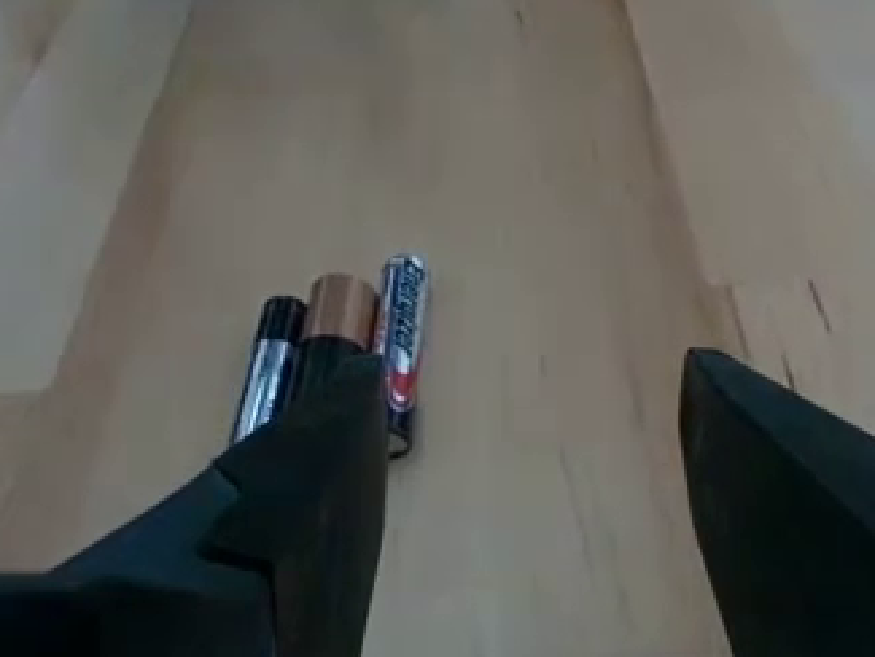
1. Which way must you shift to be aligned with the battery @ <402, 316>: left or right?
left
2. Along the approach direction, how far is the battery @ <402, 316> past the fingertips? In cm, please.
roughly 6.2cm
